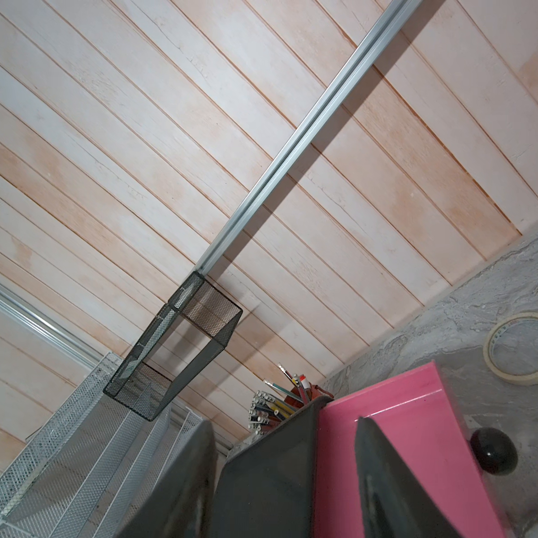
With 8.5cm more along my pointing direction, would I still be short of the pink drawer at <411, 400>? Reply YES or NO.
YES
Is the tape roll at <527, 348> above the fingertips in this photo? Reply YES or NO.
YES
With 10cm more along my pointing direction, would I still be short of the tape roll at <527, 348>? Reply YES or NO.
YES
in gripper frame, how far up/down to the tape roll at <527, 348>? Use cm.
17.2cm down
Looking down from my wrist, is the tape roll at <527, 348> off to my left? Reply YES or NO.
NO
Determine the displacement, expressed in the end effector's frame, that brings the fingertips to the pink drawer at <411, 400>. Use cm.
12.8cm right, 17.3cm down, 16.4cm forward
